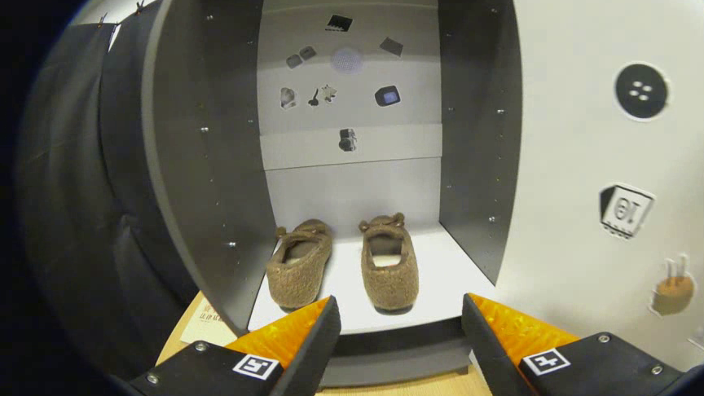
Query: Looking at this photo, what's the depth of the shoe cabinet @ (195, 155)?
Result: 241 millimeters
Query: Is the surface at (517, 36) or is the surface at (327, 16) the farther one from the camera?
Result: The surface at (327, 16)
Query: How far apart, point to point, are the shoe cabinet @ (195, 155) and the surface at (443, 171)?
Result: 420 millimeters
Query: Compute the depth of the surface at (481, 233) in camera coordinates.
Result: 351 millimeters
Query: please estimate depth for the surface at (443, 171)
Result: 487 millimeters
